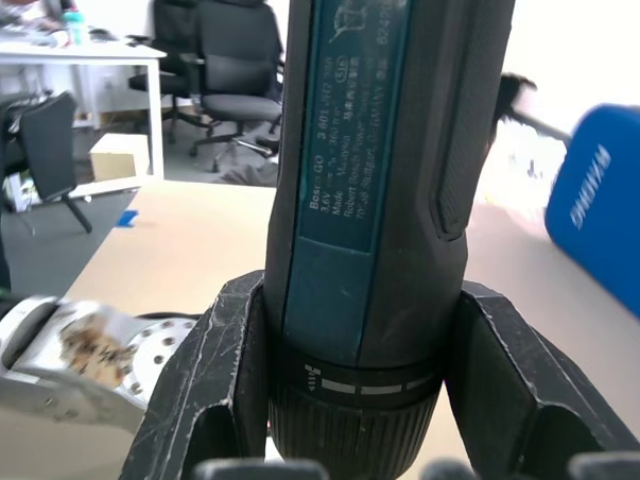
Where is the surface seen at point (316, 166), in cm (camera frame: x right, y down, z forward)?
(0.0, -1.1, 6.3)

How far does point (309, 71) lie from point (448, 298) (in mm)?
44

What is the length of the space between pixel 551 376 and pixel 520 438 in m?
0.010

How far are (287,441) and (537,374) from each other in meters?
0.052

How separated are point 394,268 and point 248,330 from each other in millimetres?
26

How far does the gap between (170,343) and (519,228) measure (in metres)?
0.548

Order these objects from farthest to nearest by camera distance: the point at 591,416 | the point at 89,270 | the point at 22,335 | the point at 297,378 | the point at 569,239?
the point at 569,239 > the point at 89,270 > the point at 22,335 > the point at 297,378 > the point at 591,416

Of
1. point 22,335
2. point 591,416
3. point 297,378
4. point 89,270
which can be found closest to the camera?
point 591,416

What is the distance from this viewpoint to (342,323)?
6.9 centimetres

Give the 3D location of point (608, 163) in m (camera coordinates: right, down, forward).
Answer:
(0.336, -0.089, 0.474)

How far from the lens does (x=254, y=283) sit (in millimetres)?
81

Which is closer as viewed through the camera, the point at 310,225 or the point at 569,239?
the point at 310,225

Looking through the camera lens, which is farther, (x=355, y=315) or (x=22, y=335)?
(x=22, y=335)

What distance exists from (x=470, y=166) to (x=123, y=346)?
0.710 ft

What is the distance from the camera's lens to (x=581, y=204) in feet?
1.701

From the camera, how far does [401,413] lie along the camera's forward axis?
7.7cm

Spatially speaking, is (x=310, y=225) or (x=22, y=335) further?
(x=22, y=335)

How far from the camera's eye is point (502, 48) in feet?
0.197

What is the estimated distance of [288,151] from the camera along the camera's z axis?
0.212 feet

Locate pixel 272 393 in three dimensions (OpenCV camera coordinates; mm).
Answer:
(-10, 31, 84)

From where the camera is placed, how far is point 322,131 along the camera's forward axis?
6.1 cm

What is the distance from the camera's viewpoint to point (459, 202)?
6.3 cm

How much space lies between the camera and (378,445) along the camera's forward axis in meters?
0.080
